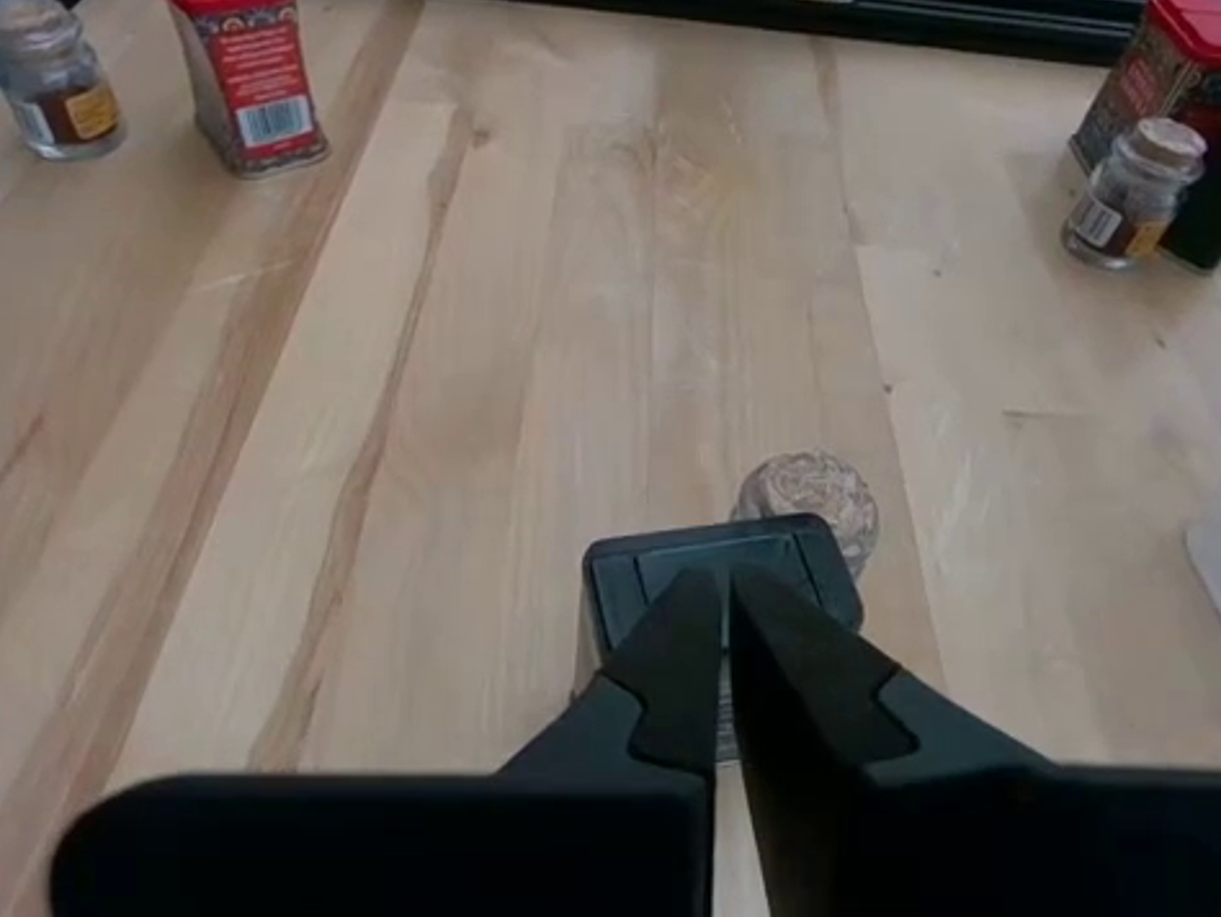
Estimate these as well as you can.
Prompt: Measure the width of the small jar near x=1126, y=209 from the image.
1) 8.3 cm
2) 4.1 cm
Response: 2)

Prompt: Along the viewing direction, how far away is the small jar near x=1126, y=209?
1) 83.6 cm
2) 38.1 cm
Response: 2)

